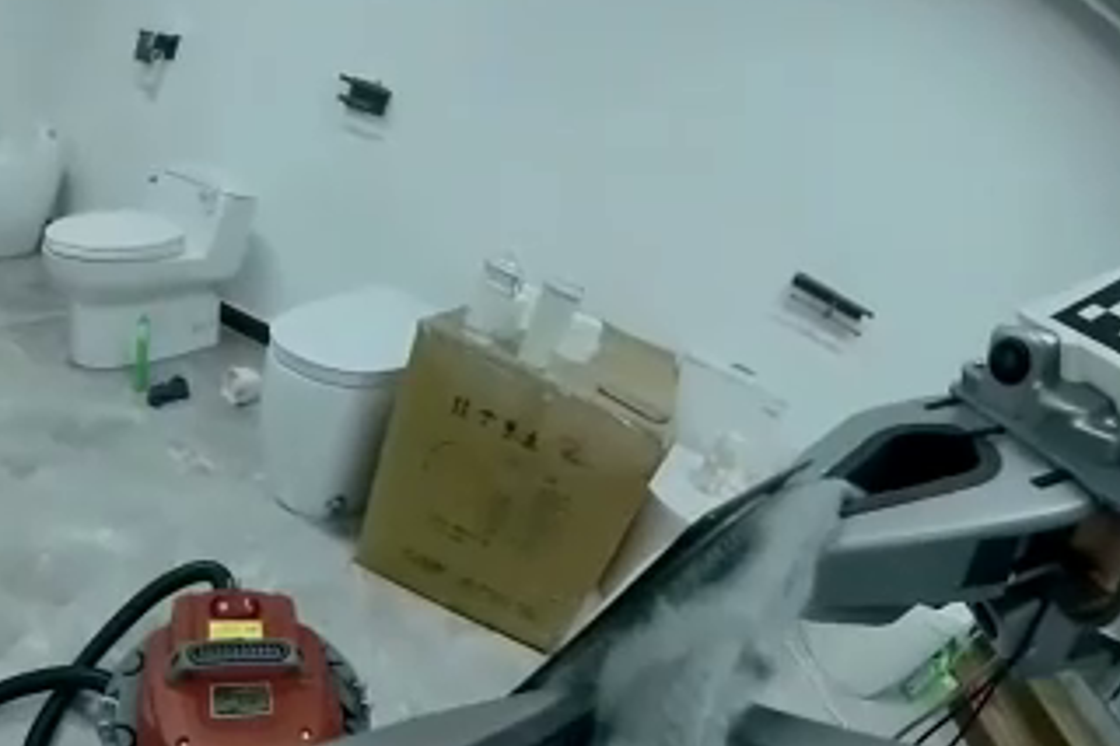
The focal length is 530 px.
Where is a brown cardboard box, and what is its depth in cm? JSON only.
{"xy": [516, 474], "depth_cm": 109.0}
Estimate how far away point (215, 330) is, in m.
1.786
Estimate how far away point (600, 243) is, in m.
1.741
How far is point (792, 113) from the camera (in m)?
1.515
